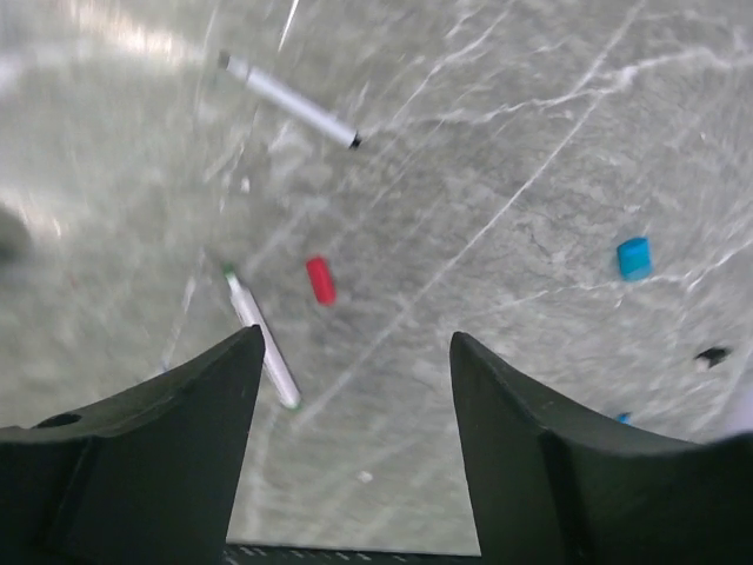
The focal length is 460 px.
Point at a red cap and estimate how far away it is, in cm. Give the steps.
Position in the image: (320, 280)
Edge pixels: (314, 257), (329, 305)
Apparent size = √((329 - 314)² + (305 - 257)²) = 50 px
Physical size ≈ 3.3 cm
Distance from the camera = focal length · physical size / apparent size = 460 · 3.3 / 50 = 30.4 cm
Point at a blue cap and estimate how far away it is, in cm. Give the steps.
Position in the image: (633, 258)
Edge pixels: (631, 239), (637, 280)
Apparent size = √((637 - 631)² + (280 - 239)²) = 41 px
Physical size ≈ 3.6 cm
Distance from the camera = focal length · physical size / apparent size = 460 · 3.6 / 41 = 40.4 cm
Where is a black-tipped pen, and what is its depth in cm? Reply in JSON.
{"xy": [288, 101], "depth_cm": 25.8}
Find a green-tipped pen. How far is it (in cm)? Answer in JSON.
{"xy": [277, 369], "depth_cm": 30.5}
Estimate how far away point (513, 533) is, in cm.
8.3
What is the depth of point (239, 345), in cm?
12.7
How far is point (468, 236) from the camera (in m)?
0.331
